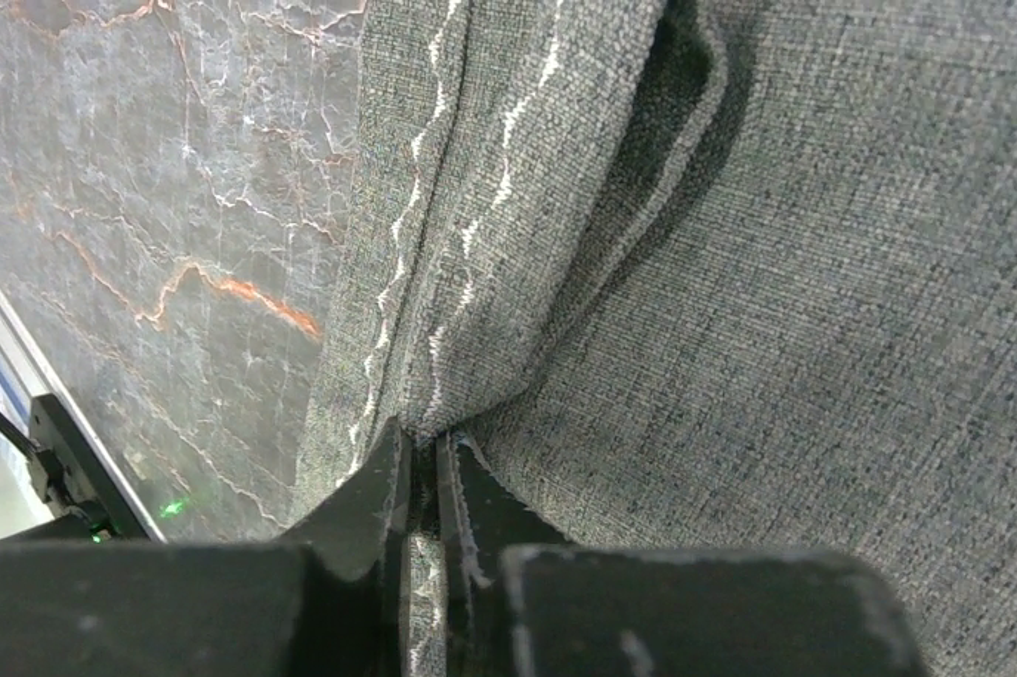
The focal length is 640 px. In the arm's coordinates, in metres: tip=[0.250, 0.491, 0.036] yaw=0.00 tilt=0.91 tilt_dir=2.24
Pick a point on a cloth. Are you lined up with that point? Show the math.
Cloth: at (701, 280)
Going straight down, the gripper lands at: (476, 409)
Gap right in the image ~ 0.054 m
Gap up in the image ~ 0.036 m
Image right, in the arm's axes = (cos(yaw), sin(yaw)) = (cos(0.00), sin(0.00)) = (1.000, 0.000)
Image up, in the arm's axes = (-sin(yaw), cos(yaw)) = (0.000, 1.000)
Move = gap right * image right + gap up * image up = 0.054 * (1.000, 0.000) + 0.036 * (0.000, 1.000) = (0.054, 0.036) m
Goal = tip + move = (0.250, 0.491) + (0.054, 0.036) = (0.304, 0.527) m
Length of the move = sqrt(0.054**2 + 0.036**2) = 0.065 m
Lined up (within 0.02 m)? 0.065 >= 0.02, so no
